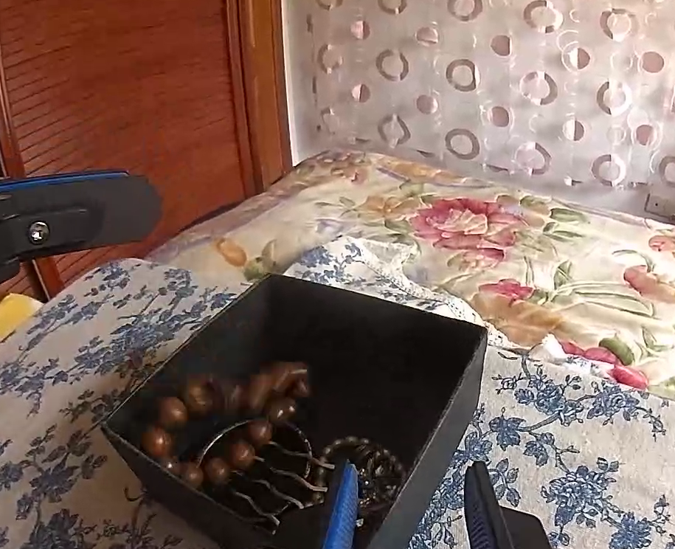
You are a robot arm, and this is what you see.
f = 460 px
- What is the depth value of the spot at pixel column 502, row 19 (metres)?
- Maybe 1.59 m.
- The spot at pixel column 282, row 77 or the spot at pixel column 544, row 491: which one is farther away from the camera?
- The spot at pixel column 282, row 77, I'd say.
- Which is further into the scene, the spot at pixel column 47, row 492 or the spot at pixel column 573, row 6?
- I'd go with the spot at pixel column 573, row 6.
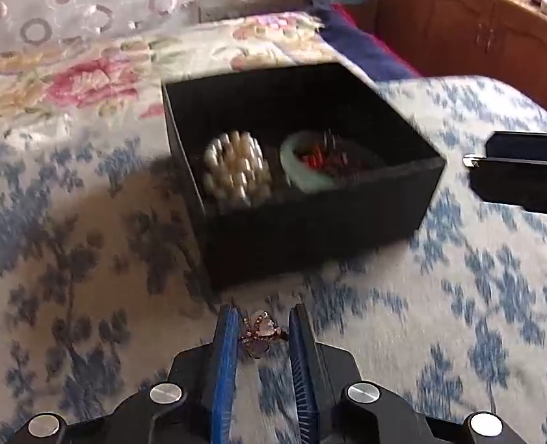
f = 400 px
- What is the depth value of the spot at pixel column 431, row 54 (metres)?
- Maybe 1.53 m.
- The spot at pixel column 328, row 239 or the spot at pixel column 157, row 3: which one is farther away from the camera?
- The spot at pixel column 157, row 3, I'd say.
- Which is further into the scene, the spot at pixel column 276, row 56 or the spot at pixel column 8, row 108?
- I'd go with the spot at pixel column 276, row 56.
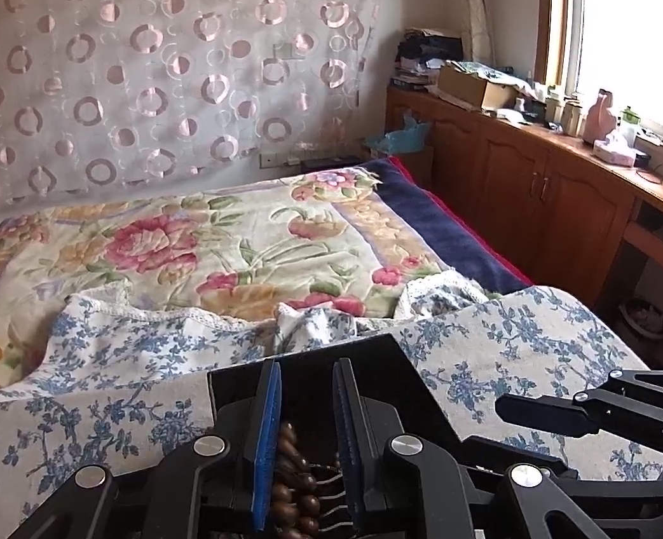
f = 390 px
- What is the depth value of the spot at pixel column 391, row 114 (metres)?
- Maybe 2.10 m.
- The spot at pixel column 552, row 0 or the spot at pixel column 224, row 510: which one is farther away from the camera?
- The spot at pixel column 552, row 0, I'd say.
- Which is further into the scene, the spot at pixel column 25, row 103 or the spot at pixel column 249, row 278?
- I'd go with the spot at pixel column 25, row 103.
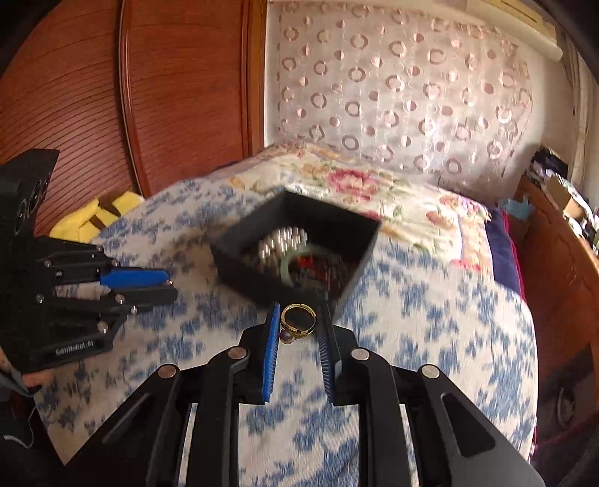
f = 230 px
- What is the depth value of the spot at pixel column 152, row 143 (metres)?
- Maybe 0.72 m.
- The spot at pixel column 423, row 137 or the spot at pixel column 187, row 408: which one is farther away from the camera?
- The spot at pixel column 423, row 137, I'd say.
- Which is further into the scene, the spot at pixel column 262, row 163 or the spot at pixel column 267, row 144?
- I'd go with the spot at pixel column 267, row 144.
